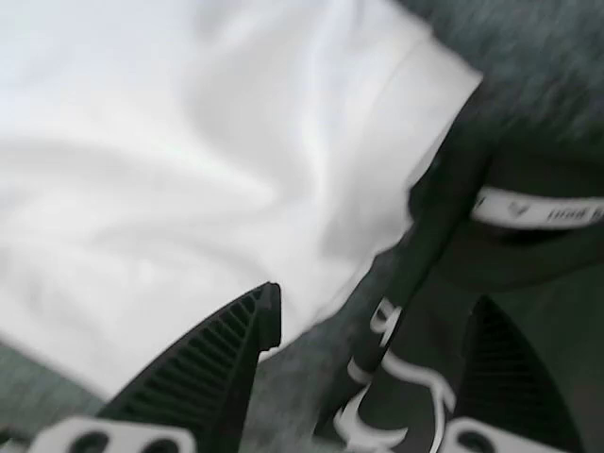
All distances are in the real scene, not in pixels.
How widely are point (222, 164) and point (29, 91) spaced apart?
0.07 m

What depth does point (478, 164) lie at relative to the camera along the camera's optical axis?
14.7 centimetres

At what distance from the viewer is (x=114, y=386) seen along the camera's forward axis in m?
0.21

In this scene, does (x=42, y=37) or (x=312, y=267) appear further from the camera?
(x=312, y=267)

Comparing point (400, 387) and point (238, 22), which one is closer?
point (238, 22)

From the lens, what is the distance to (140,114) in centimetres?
14.7

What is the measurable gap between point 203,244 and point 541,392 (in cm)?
12.3

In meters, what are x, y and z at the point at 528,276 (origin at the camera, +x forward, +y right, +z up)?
(0.149, 0.079, -0.019)

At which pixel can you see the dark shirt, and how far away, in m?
[528, 274], 0.149 m

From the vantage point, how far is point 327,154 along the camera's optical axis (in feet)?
0.49

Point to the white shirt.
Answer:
(190, 142)

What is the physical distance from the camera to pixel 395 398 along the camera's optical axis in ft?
0.57

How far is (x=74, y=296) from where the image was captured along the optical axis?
18.4 cm

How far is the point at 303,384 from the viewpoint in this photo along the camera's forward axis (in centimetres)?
20.2

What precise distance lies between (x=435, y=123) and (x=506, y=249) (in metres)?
0.05

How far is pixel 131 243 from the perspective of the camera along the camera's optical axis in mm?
171

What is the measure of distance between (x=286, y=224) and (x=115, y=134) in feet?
0.23

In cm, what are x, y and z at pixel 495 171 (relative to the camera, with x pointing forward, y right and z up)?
(14.2, 6.5, 1.7)
